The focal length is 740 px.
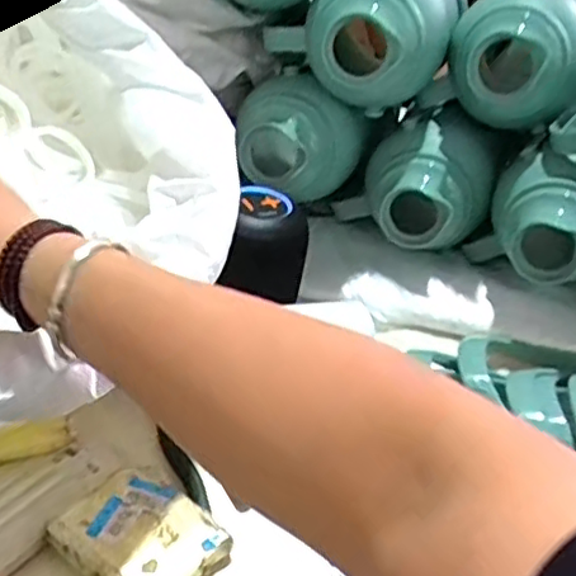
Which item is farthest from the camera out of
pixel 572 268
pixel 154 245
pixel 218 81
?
pixel 218 81

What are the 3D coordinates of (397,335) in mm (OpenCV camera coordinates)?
(116, 50, 783)

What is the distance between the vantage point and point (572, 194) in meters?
0.734

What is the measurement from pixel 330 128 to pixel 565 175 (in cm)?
25.2

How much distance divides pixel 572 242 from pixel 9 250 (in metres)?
0.561

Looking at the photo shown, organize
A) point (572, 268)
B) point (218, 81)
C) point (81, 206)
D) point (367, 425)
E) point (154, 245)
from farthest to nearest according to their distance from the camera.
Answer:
1. point (218, 81)
2. point (572, 268)
3. point (81, 206)
4. point (154, 245)
5. point (367, 425)

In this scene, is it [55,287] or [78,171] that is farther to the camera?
[78,171]

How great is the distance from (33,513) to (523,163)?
1.911 ft

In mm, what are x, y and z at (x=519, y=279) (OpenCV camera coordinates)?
(242, -9, 772)

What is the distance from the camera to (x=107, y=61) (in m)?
0.572

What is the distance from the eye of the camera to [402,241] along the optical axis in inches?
33.07

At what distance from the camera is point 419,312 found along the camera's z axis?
0.799 metres

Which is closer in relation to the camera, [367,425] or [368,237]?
[367,425]

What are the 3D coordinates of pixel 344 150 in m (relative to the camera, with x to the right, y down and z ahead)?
(0.065, -0.158, 0.848)

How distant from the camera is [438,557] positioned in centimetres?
24.6

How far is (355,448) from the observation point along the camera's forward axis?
271 mm

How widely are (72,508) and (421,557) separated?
1.063 feet

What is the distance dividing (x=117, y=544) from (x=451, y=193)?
49.8 centimetres

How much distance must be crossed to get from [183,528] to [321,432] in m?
0.272

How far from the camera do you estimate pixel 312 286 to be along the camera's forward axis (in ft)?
2.686

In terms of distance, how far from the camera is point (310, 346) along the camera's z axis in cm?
28.7

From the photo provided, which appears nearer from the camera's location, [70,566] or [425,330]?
[70,566]

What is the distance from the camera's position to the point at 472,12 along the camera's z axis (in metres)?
0.819
